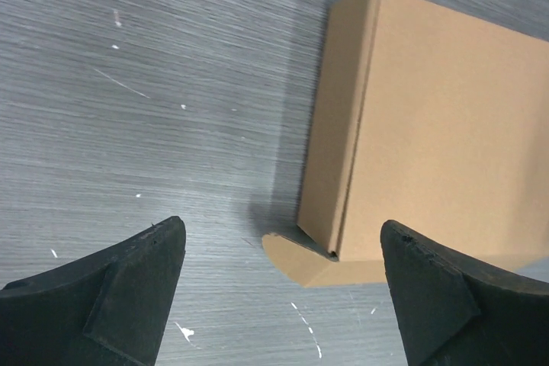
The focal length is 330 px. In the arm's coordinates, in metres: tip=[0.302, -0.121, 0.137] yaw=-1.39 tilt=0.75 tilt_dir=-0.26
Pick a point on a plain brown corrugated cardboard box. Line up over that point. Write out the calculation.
Plain brown corrugated cardboard box: pixel (457, 107)
Where the gripper would land: (227, 177)
Error right in the picture ≈ 0.161 m
Error up in the picture ≈ 0.055 m
Picture right, in the arm's axes = (cos(yaw), sin(yaw)) = (cos(-1.39), sin(-1.39)) = (0.180, -0.984)
Picture up, in the arm's axes = (-sin(yaw), cos(yaw)) = (0.984, 0.180)
Move = error right × picture right + error up × picture up = 0.161 × (0.180, -0.984) + 0.055 × (0.984, 0.180) = (0.083, -0.149) m
Target = tip + move = (0.302, -0.121) + (0.083, -0.149) = (0.385, -0.270) m
Distance to move = √(0.083² + (-0.149)²) = 0.171 m
Lined up already (within 0.02 m)? 0.171 ≥ 0.02, so no
